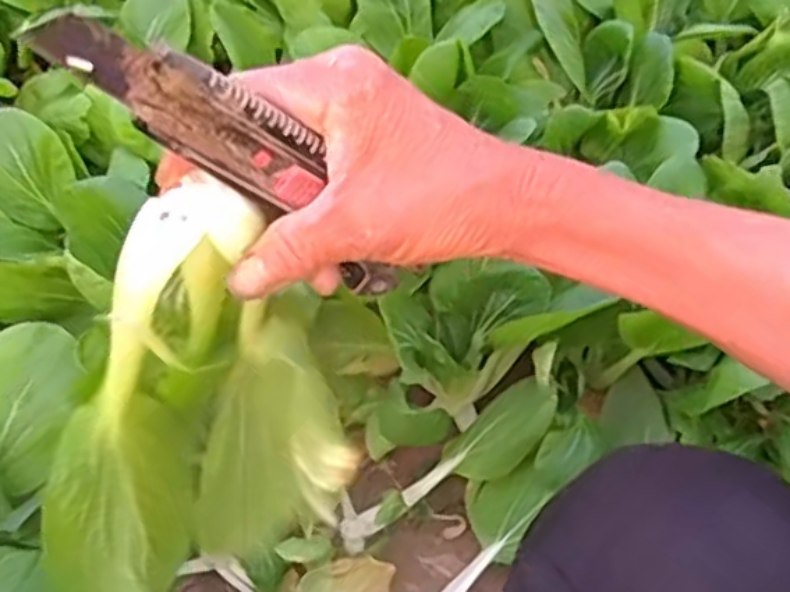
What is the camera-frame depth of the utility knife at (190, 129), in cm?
28.4
